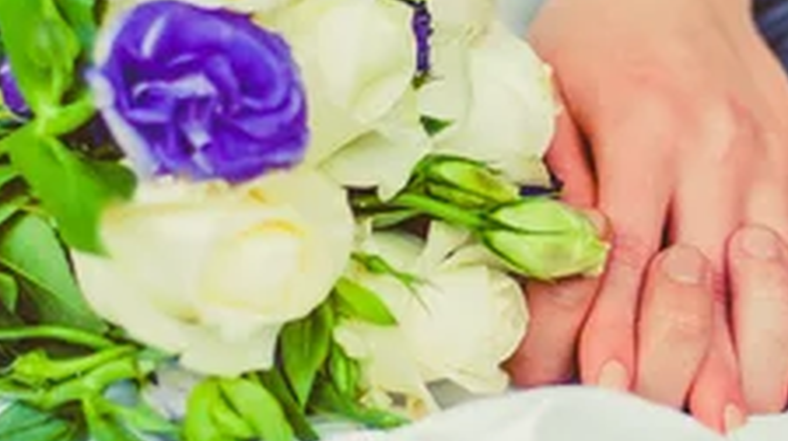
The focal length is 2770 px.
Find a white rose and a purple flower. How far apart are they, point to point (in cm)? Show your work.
White rose: at (218, 264), depth ≈ 72.7 cm
Purple flower: at (201, 92), depth ≈ 71.6 cm
Difference in the image plane ≈ 4.5 cm
Depth difference = 72.7 - 71.6 = 1.1 cm
Total distance = √(difference in the image plane² + depth difference²) = √(4.5² + 1.1²) = 4.6 cm
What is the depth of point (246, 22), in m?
0.73
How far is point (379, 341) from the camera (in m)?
0.80
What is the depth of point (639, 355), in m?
0.87
